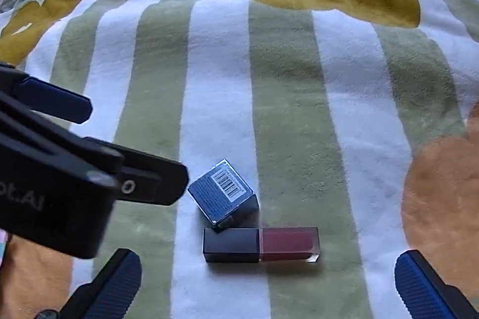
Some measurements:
<question>Need the red lip-gloss tube at [271, 243]'s length. [inches] Number only.</question>
<answer>3.2</answer>
<question>Of the striped flower blanket at [392, 103] and the red lip-gloss tube at [271, 243], which sits deeper in the scene?</question>
<answer>striped flower blanket</answer>
<question>Distance from the striped flower blanket at [392, 103] to the small blue box at [222, 194]? [inches] Number only.</question>
<answer>7.3</answer>
